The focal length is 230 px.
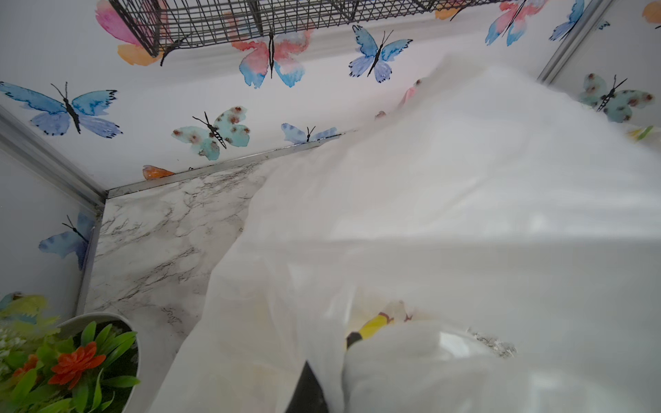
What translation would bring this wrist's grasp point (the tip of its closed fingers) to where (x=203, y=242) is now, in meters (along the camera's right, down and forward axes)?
(-0.236, 0.004, 0.325)

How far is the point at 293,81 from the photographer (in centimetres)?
45.7

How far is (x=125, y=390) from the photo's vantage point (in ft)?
0.726

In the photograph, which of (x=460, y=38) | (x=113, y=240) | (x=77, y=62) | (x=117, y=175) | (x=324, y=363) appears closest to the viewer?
(x=324, y=363)

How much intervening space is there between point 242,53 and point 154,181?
319 millimetres

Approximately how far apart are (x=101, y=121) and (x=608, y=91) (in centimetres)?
111.6

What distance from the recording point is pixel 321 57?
0.441m

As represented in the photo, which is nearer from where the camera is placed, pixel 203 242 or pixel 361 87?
pixel 203 242

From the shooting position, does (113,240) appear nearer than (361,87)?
Yes

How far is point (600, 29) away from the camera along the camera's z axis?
0.573 meters

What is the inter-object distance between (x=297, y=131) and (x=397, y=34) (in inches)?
10.84

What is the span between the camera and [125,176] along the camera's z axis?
482 millimetres

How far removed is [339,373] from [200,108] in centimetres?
49.7

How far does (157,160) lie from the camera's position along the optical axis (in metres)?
0.481

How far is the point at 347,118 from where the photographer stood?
0.567m

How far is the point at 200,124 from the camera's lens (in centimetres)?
45.6

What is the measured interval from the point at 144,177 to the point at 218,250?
0.257 metres

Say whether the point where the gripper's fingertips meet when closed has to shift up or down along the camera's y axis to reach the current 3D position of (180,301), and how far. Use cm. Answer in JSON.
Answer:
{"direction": "down", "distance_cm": 8.5}

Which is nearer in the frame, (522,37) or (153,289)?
(153,289)

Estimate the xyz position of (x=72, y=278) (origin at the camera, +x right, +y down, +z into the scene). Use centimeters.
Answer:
(-44.6, 10.9, 39.4)

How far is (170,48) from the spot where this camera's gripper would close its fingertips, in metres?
0.457

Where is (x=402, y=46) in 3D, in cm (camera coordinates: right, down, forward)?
(14.3, -31.8, 47.9)

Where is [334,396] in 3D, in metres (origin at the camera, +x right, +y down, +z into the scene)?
(0.000, 0.050, 0.067)

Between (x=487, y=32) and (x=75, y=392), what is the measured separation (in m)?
0.826

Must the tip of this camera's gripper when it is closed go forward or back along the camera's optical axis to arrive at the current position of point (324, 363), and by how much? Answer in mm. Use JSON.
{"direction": "back", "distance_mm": 20}

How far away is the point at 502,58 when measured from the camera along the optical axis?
1.940 feet

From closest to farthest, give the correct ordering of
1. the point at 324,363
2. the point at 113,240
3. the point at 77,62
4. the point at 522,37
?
the point at 324,363
the point at 77,62
the point at 113,240
the point at 522,37
